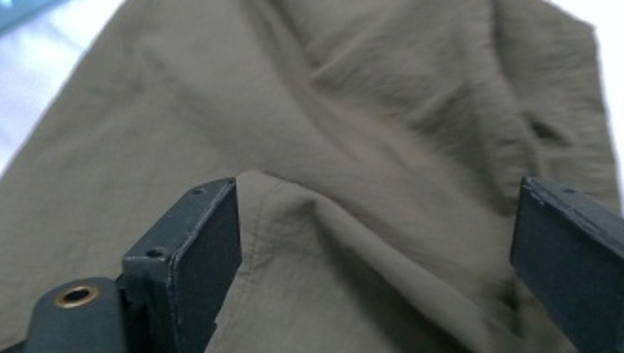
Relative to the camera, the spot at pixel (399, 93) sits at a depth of 20 centimetres.
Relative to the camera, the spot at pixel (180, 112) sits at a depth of 20 centimetres.
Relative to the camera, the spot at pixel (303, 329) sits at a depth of 16 centimetres.
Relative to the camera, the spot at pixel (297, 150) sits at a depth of 18 centimetres.
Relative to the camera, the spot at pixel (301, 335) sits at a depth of 15 centimetres.
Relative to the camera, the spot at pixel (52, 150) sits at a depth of 20 centimetres.
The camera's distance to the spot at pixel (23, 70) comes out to 32 centimetres.
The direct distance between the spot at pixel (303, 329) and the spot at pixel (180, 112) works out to 11 centimetres.
